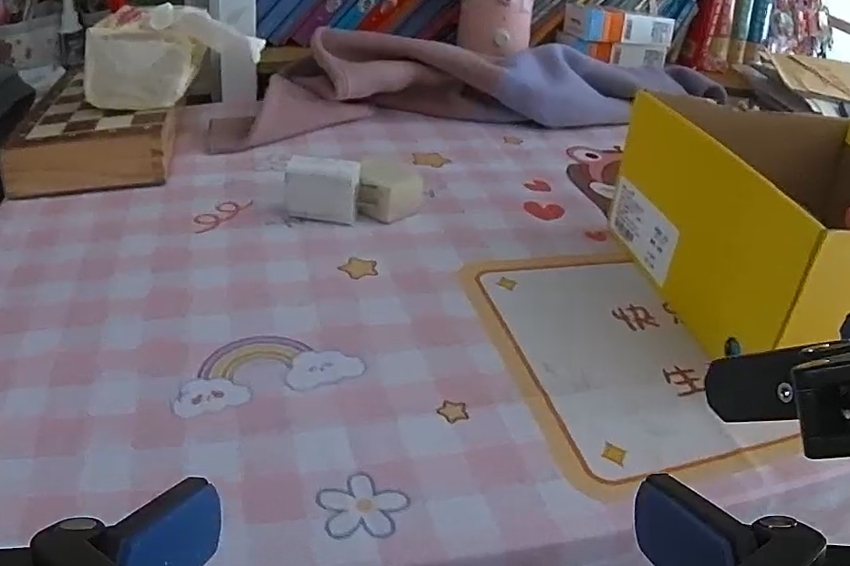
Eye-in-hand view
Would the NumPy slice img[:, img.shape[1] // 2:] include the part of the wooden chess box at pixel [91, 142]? no
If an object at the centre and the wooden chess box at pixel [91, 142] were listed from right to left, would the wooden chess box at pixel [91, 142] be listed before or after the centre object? after
